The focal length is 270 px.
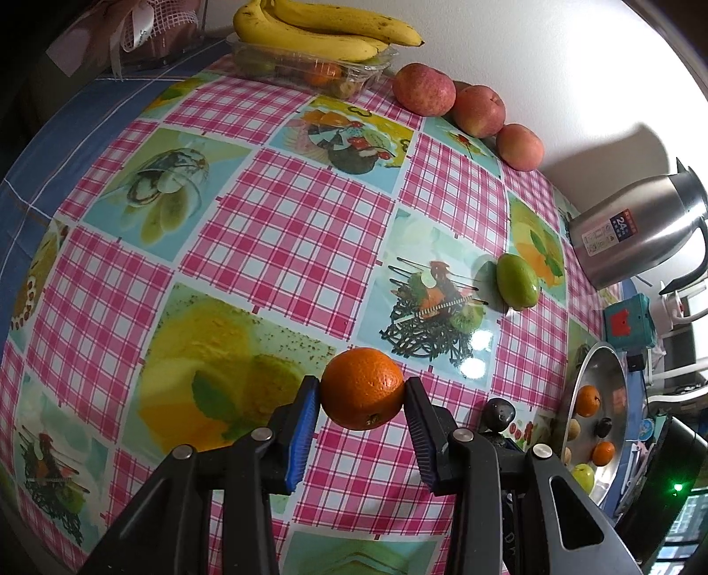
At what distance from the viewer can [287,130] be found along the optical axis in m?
0.20

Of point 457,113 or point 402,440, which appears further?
point 457,113

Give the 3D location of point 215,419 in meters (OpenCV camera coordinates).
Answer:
(-0.084, 0.063, 0.134)

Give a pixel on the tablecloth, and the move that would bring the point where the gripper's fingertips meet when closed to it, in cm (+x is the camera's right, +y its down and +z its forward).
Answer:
(476,354), offset (9.4, -0.1, 6.9)

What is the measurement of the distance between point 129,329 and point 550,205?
1.686ft

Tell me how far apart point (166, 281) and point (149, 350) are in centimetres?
4.6

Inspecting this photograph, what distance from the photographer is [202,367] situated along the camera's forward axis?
0.14m

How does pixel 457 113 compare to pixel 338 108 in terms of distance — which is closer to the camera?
pixel 338 108

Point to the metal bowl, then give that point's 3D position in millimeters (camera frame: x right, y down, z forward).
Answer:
(571, 407), at (198, 89, 183)

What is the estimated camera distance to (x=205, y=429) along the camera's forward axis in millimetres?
131

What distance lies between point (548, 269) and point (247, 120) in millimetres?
356

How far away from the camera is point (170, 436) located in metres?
0.12

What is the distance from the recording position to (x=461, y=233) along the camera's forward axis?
0.742ft

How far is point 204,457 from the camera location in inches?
2.66

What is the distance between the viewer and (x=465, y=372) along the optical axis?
0.633 ft

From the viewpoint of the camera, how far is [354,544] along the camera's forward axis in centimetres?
13.4

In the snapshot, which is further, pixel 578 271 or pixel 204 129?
pixel 578 271

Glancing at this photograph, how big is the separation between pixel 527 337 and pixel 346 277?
182 millimetres

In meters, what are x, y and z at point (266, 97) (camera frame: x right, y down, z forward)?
(-0.095, -0.219, 0.202)
